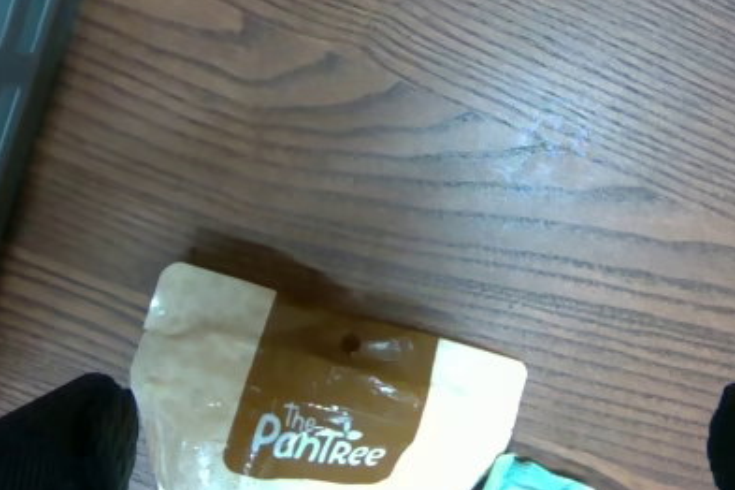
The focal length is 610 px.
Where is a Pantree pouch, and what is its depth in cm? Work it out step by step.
Position in the image: (328, 417)
Opposite edges: (131, 382), (476, 482)
Apparent size = √((476 - 131)² + (482 - 382)²) = 359 px
Physical size ≈ 14.3 cm
Depth = focal length × physical size / apparent size = 610 × 14.3 / 359 = 24.3 cm
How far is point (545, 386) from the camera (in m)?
0.266
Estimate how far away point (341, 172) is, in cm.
25.1
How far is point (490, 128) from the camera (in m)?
0.253
